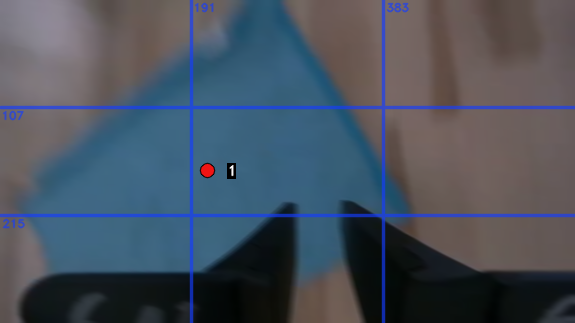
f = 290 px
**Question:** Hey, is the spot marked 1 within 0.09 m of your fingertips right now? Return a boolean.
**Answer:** false

